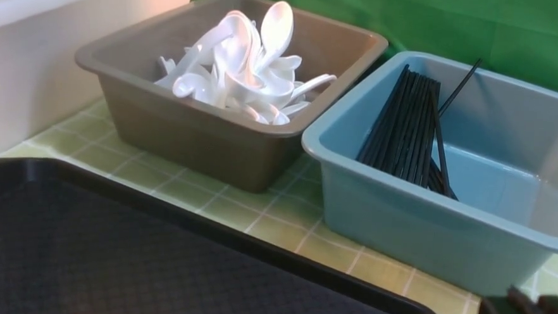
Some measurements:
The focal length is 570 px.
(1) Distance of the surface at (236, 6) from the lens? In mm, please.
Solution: Approximately 698 millimeters
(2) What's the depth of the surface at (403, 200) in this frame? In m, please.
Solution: Approximately 0.415 meters
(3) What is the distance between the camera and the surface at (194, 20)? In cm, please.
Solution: Approximately 63.8 centimeters
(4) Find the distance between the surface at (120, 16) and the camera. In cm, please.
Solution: Approximately 57.6 centimeters
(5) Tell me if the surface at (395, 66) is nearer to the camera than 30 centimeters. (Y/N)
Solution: N
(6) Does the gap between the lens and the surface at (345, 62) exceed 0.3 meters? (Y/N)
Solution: Y
